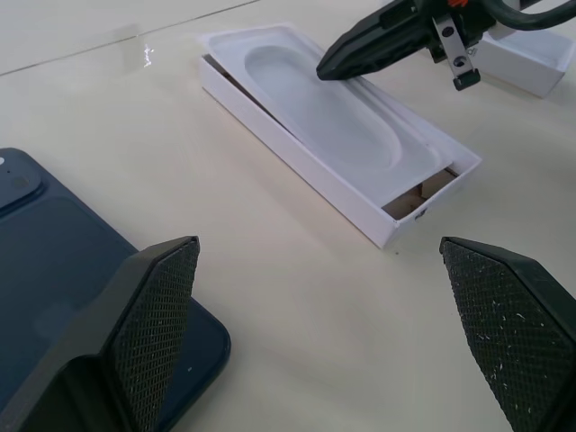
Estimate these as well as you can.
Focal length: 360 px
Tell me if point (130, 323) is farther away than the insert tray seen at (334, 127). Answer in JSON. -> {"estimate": false}
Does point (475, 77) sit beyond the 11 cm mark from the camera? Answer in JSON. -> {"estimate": true}
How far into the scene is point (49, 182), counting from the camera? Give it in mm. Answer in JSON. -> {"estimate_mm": 179}
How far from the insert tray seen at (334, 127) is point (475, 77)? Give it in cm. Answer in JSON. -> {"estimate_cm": 9.1}
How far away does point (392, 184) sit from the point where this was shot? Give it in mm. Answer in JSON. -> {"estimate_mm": 203}
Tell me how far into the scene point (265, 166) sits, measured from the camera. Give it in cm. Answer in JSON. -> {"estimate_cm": 21.5}
